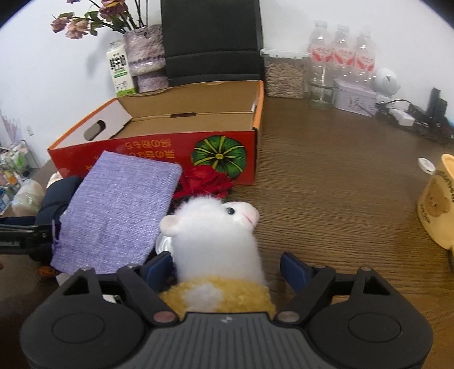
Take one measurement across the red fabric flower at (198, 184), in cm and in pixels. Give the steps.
Actual size ≈ 5.5 cm
Edge pixels: (175, 190), (228, 177)
Apparent size = √((228 - 175)² + (190 - 177)²) = 55 px
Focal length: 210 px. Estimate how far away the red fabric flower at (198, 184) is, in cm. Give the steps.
Depth = focal length · actual size / apparent size = 210 · 5.5 / 55 = 21.0 cm
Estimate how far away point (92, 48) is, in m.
0.536
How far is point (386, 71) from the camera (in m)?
0.356
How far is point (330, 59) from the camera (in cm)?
39.3
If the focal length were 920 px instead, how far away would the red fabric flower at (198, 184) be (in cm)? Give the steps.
Depth = focal length · actual size / apparent size = 920 · 5.5 / 55 = 92.0 cm
